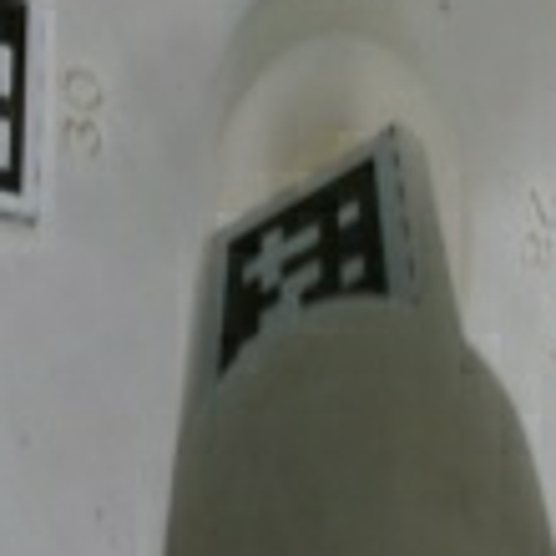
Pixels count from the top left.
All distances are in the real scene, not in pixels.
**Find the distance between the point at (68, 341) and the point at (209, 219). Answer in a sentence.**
distance from the point at (68, 341) to the point at (209, 219) is roughly 0.030 metres

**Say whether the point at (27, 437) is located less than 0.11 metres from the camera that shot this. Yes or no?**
no

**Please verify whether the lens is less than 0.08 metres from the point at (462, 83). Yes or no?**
no

